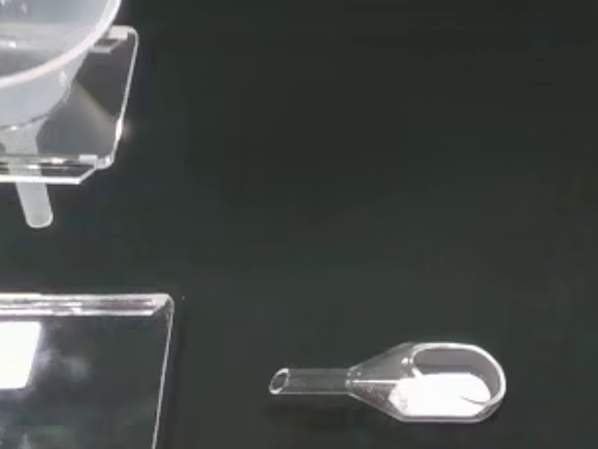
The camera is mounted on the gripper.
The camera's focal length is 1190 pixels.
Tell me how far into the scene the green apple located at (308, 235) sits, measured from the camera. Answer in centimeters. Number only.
Not in this picture.
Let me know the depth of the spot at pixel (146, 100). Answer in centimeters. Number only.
69.8
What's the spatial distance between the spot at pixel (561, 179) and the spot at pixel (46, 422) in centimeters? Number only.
29.7
